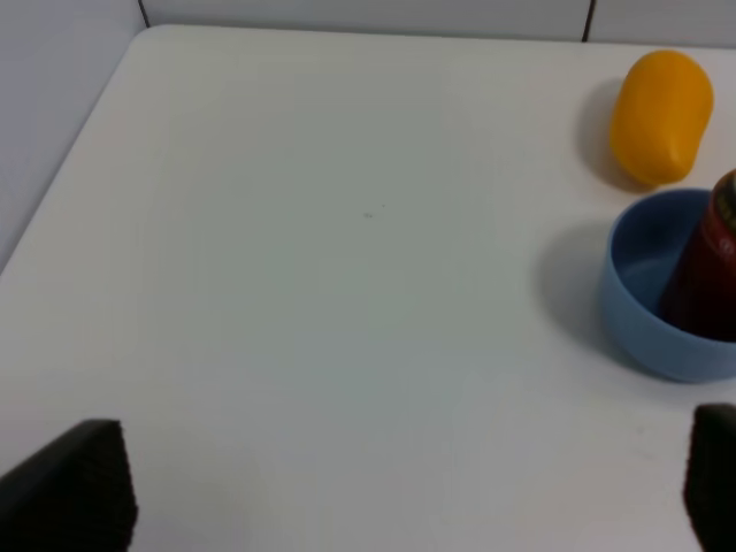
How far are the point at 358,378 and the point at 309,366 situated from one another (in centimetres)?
3.1

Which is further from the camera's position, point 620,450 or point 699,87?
point 699,87

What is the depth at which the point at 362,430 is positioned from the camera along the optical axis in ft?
1.294

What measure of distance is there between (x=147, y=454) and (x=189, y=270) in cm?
12.8

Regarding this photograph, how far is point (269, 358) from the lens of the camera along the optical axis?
424 millimetres

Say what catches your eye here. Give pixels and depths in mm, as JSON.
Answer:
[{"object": "fruit", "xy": [660, 114], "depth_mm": 475}, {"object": "bowl", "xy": [639, 327], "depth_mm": 385}, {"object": "can", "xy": [707, 269], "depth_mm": 366}]

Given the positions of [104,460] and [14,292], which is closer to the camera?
[104,460]

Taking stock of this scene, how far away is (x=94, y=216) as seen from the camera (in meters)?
0.496

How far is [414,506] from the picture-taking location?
368 millimetres

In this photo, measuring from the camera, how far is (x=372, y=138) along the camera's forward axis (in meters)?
0.542

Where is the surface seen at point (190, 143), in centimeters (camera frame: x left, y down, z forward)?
(14.2, -10.5, 54.1)

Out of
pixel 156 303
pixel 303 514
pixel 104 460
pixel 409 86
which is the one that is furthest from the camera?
pixel 409 86

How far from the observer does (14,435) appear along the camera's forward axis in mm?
397

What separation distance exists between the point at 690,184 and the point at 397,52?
266 mm

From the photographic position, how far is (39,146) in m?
0.512

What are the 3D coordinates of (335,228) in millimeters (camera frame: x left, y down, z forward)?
(28, -36, 487)

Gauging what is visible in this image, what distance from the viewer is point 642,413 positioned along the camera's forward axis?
399mm

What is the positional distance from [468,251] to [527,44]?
24.6 centimetres
